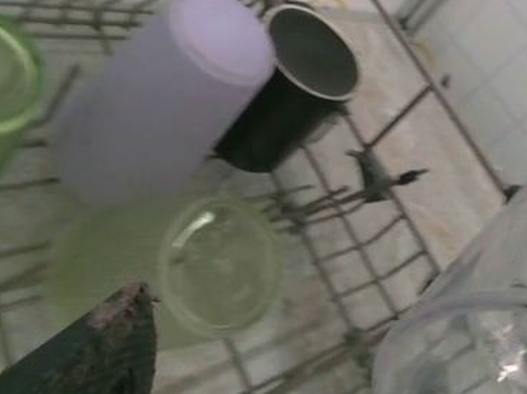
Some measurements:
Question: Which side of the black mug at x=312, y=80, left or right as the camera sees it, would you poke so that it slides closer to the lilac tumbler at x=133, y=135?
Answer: Right

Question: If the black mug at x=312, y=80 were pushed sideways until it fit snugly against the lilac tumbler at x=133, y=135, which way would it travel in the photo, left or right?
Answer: Left

